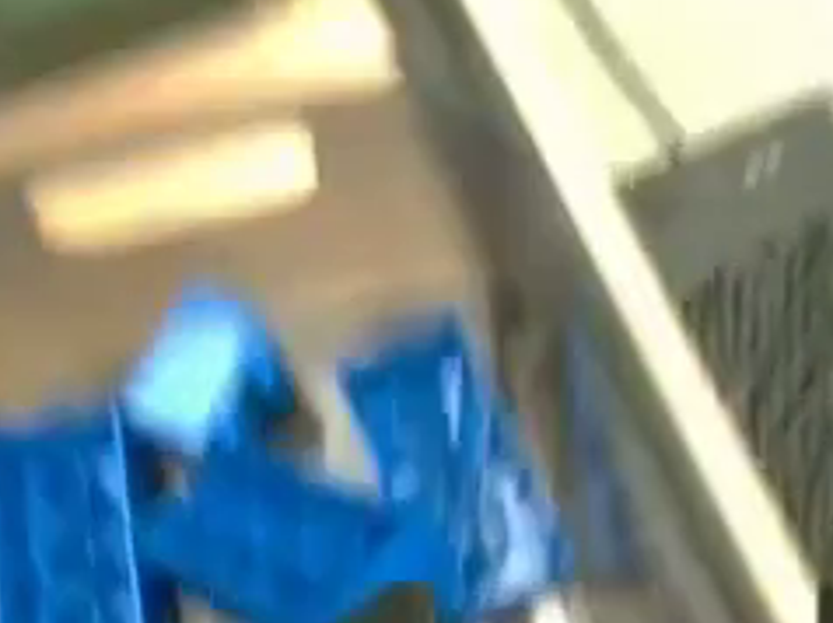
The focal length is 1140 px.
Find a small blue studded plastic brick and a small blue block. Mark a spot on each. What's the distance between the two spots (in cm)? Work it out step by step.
Small blue studded plastic brick: at (78, 603), depth ≈ 23.7 cm
Small blue block: at (211, 386), depth ≈ 24.4 cm
Gap in the image plane ≈ 5.3 cm
Depth gap = 24.4 - 23.7 = 0.7 cm
Distance = √(gap in the image plane² + depth gap²) = √(5.3² + 0.7²) = 5.3 cm
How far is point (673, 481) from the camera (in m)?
0.246
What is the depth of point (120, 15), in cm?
29.0
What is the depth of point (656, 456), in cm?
24.0
